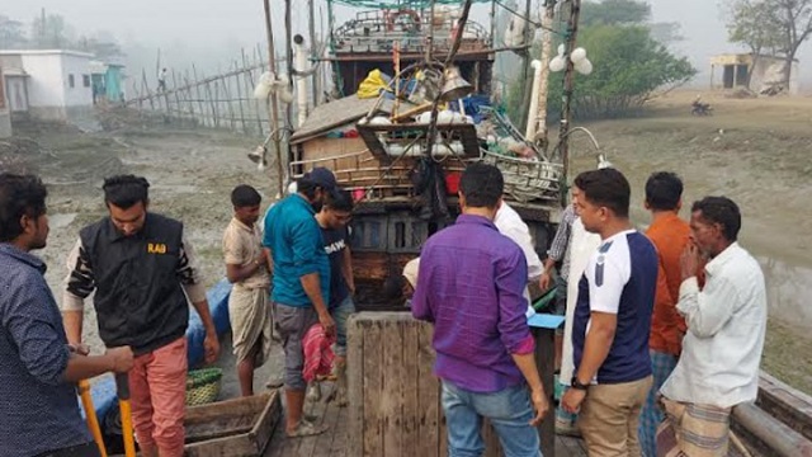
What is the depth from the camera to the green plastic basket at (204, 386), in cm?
514.8
